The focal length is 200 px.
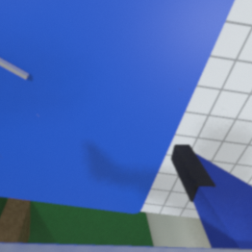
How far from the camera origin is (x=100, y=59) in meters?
0.161

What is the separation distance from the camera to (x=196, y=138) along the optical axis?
224mm

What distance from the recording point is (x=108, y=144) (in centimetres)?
21.3

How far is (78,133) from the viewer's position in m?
0.200

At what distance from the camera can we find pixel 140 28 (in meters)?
0.152

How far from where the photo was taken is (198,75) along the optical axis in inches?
7.19

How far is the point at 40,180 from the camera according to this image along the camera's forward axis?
0.231 meters

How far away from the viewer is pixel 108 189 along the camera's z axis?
25.1 centimetres

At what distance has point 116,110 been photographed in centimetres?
19.1
